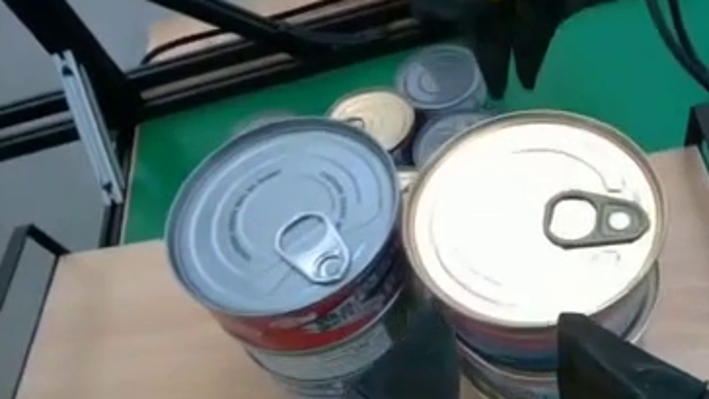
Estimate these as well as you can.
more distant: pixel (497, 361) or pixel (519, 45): pixel (519, 45)
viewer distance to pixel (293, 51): 69.1 cm
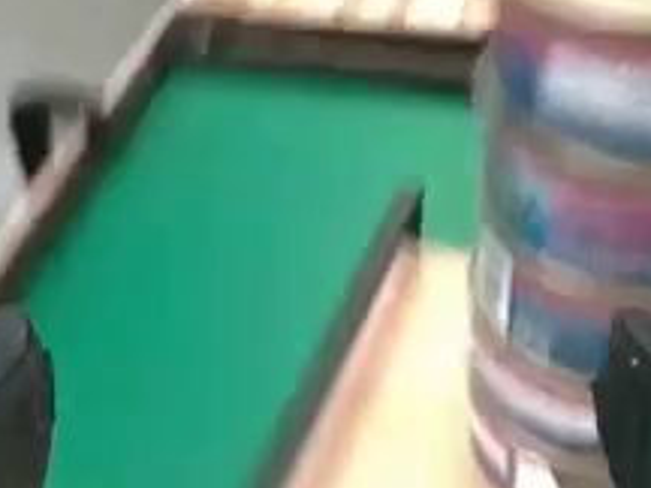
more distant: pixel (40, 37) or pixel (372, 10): pixel (40, 37)
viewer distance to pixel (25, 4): 274.2 cm
